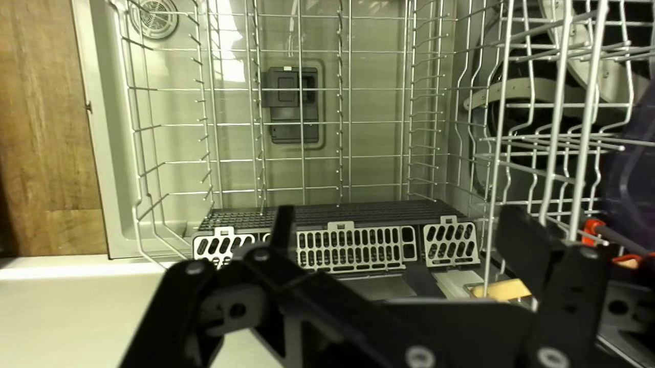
Looking at the spot at pixel (36, 133) and the spot at pixel (624, 288), the one further back is the spot at pixel (36, 133).
From where the picture was taken, the spot at pixel (455, 214) is about sixty-three centimetres away.
How much farther the spot at pixel (55, 74) is than the spot at pixel (105, 180) from the camera: thirteen centimetres.
